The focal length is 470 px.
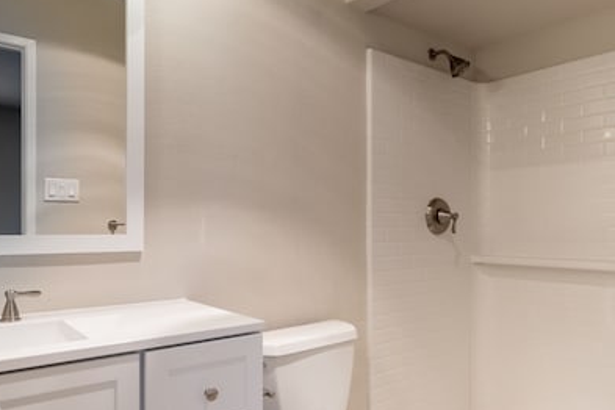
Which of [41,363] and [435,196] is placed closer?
[41,363]

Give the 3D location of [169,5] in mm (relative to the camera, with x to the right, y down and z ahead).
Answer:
(-417, -600, 1525)

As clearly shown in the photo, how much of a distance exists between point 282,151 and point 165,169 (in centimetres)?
46

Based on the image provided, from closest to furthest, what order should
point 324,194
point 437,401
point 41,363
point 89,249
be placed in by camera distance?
point 41,363
point 89,249
point 324,194
point 437,401

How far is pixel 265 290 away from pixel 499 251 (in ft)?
4.62

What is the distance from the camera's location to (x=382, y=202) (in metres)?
2.07

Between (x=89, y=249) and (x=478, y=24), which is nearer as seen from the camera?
(x=89, y=249)

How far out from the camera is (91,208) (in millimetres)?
1349

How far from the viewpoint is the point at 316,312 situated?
5.96 feet

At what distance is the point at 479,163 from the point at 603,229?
0.70 m

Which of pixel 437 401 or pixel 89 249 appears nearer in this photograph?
pixel 89 249

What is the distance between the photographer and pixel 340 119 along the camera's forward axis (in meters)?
1.95

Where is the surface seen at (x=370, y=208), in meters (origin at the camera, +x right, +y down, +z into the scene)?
(0.27, 0.02, 2.03)

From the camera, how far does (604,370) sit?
2.00m

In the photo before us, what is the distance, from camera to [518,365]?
2304 millimetres

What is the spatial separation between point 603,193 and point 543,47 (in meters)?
0.79

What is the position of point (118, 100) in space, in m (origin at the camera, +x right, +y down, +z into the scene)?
(-0.54, -0.29, 1.41)

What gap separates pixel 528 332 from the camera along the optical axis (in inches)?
90.0

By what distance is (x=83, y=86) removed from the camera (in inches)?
54.2

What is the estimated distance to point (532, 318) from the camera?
7.47 feet

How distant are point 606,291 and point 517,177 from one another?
0.70 metres

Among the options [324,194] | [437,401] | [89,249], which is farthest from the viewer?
[437,401]

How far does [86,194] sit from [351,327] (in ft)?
3.13
